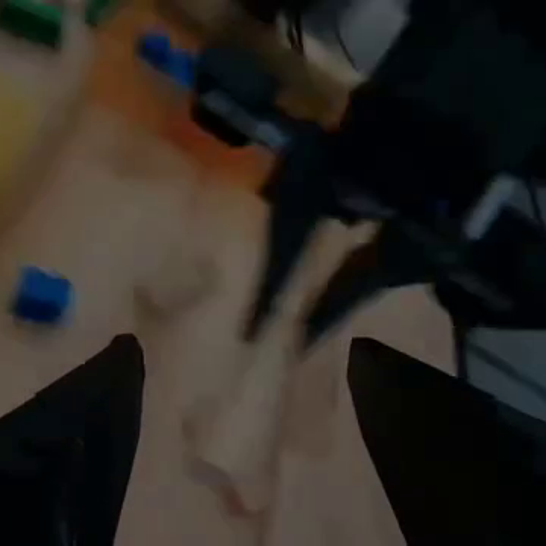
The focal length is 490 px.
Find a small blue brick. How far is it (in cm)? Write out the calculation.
Position in the image: (43, 296)
Edges: (17, 290), (69, 305)
Apparent size = sqrt((69 - 17)^2 + (305 - 290)^2) = 54 px
True size ≈ 3.3 cm
Distance = focal length * true size / apparent size = 490 * 3.3 / 54 = 29.9 cm
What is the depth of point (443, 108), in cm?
15.9
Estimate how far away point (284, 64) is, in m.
0.58
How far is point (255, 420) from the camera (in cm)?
37.5
